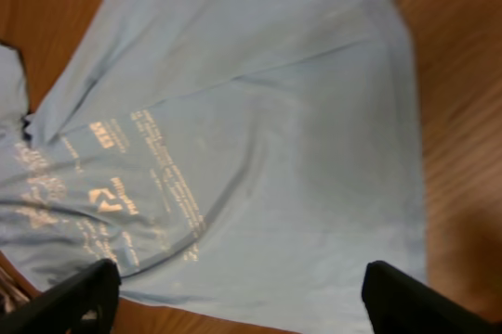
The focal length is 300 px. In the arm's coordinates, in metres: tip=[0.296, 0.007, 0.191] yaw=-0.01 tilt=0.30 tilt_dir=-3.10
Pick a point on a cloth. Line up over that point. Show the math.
Cloth: at (209, 162)
Going straight down, the gripper lands at: (308, 113)
Offset right in the image ~ -0.097 m
Offset up in the image ~ -0.062 m
Image right, in the arm's axes = (cos(yaw), sin(yaw)) = (cos(-0.01), sin(-0.01)) = (1.000, -0.010)
Image up, in the arm's axes = (-sin(yaw), cos(yaw)) = (0.010, 1.000)
Move = offset right * image right + offset up * image up = -0.097 * (1.000, -0.010) + (-0.062) * (0.010, 1.000) = (-0.098, -0.061) m
Target = tip + move = (0.296, 0.007) + (-0.098, -0.061) = (0.198, -0.054) m
Distance to move = sqrt((-0.098)**2 + (-0.061)**2) = 0.115 m
Lined up before moving (within 0.02 m)? 0.115 >= 0.02, so no
